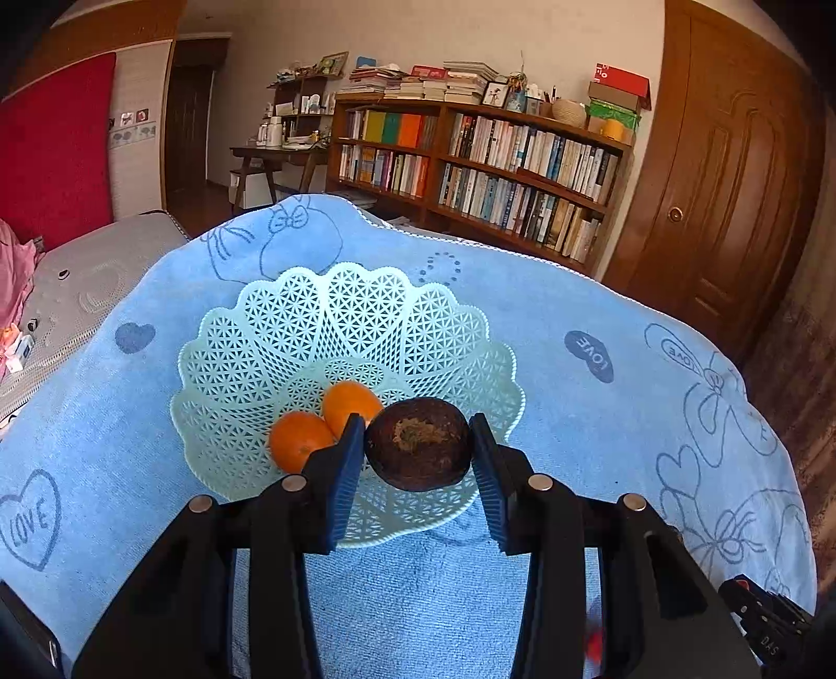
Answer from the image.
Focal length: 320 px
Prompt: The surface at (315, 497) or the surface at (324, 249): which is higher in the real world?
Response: the surface at (315, 497)

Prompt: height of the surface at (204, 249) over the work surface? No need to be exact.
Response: approx. 5 centimetres

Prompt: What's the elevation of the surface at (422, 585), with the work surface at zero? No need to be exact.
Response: approx. 0 centimetres

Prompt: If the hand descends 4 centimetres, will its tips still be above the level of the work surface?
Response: yes

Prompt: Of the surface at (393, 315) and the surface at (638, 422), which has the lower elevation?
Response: the surface at (638, 422)

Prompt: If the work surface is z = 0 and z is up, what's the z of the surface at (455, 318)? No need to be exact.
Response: approx. 4 centimetres

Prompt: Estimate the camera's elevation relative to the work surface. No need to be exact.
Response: approx. 19 centimetres

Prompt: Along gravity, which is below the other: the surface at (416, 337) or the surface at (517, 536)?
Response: the surface at (416, 337)

